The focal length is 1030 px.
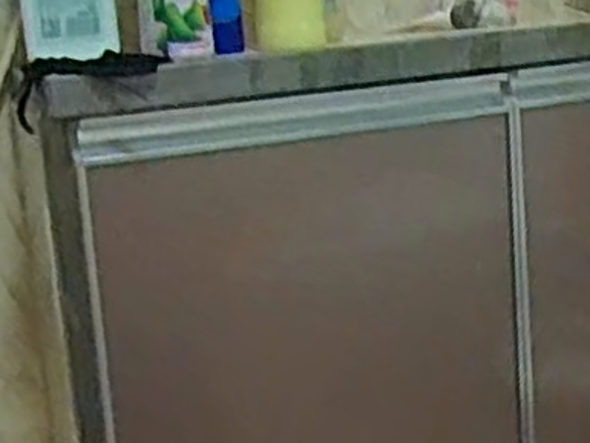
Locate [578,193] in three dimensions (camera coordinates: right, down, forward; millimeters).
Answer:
(348, -34, 1248)

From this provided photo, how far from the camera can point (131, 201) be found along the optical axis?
781 mm

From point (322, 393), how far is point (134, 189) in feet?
0.905

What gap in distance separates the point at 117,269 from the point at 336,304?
0.214 metres

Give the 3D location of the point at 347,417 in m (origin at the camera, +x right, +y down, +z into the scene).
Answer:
(0.049, 0.179, 0.956)

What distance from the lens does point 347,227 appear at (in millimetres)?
901

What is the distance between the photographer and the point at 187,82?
769mm

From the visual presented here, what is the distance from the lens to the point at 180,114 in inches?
30.65

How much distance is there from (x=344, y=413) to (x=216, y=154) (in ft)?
0.945

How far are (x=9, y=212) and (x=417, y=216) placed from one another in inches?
14.06

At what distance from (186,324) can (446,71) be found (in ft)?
0.983

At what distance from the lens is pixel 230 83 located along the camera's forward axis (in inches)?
30.91

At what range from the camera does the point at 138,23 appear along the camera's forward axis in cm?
81.8

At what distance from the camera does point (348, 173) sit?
34.88 inches

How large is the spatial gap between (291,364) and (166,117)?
0.863ft

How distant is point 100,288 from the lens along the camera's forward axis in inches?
31.05

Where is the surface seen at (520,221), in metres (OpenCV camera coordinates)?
(0.203, 0.000, 0.919)

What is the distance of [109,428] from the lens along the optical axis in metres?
0.814
